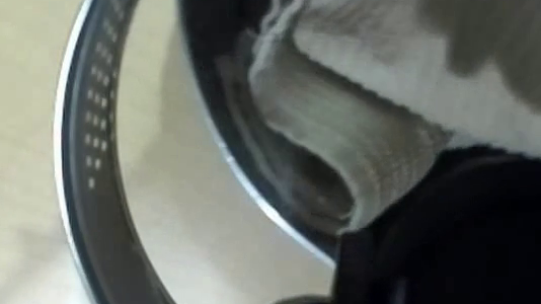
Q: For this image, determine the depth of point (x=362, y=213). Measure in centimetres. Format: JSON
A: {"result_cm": 21.0}
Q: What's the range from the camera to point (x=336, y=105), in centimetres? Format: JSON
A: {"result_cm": 20.8}
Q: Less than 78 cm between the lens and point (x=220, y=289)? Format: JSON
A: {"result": true}
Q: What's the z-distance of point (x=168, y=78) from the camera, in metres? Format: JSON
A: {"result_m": 0.324}
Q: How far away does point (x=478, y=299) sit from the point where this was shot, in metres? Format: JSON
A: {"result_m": 0.128}
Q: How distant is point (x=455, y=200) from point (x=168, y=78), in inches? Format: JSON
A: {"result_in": 8.4}
